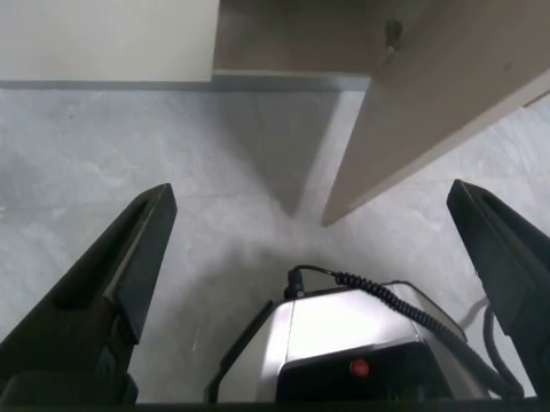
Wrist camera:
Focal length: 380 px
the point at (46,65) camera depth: 0.687 m.
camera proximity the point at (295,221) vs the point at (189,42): The point at (189,42).
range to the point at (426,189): 0.980 m.
